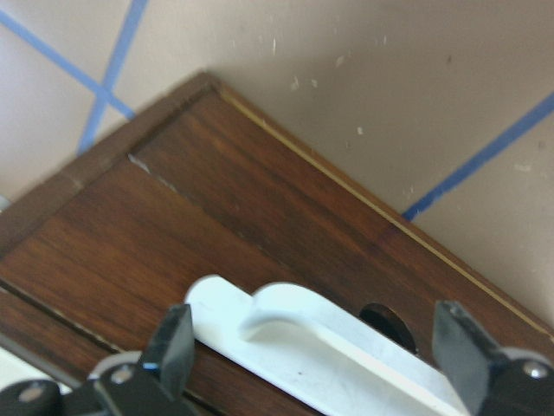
How far off are the gripper fingertips from the white bar handle located at 294,326?

Measured at the fingertips, my distance to the white bar handle located at 294,326 is 13 millimeters.

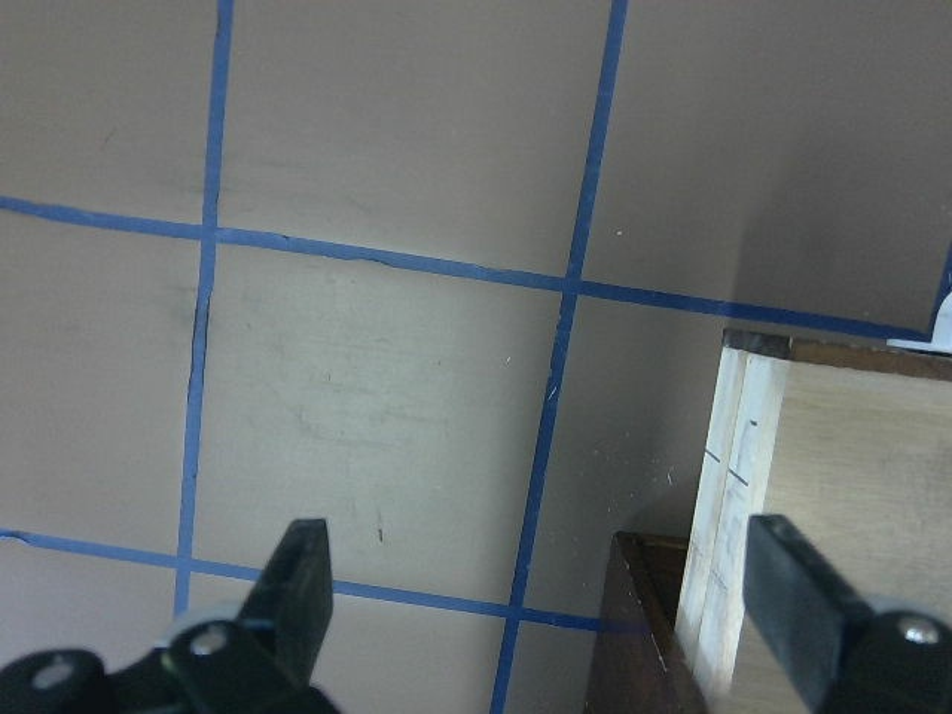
How far off are the gripper fingertips from the drawer located at 835,491?

Measured at the fingertips, my distance to the drawer located at 835,491 is 221 millimeters.

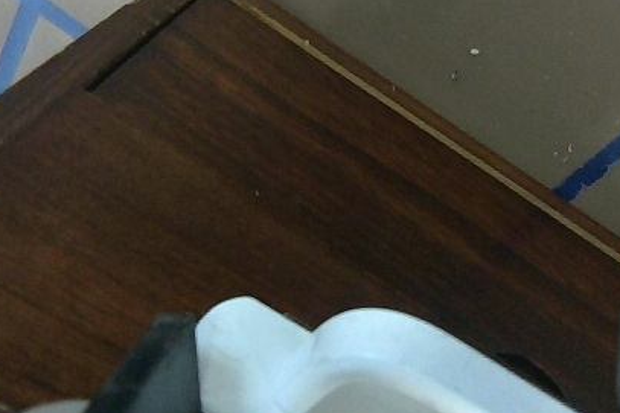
How far off are the gripper fingertips from the white handle located at 436,401?

Measured at the fingertips, my distance to the white handle located at 436,401 is 22 millimeters.

